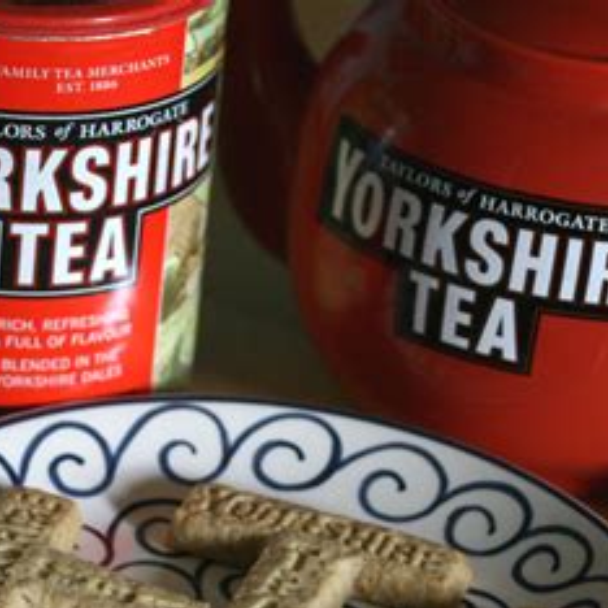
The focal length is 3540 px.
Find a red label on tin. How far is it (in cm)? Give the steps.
Position in the image: (53, 209)
Opposite edges: (22, 406), (79, 42)
Apparent size = √((79 - 22)² + (406 - 42)²) = 368 px
Physical size ≈ 9.6 cm
Distance from the camera = focal length × physical size / apparent size = 3540 × 9.6 / 368 = 92.3 cm
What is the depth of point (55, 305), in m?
0.93
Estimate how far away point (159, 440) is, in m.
0.96
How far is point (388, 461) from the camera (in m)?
0.96
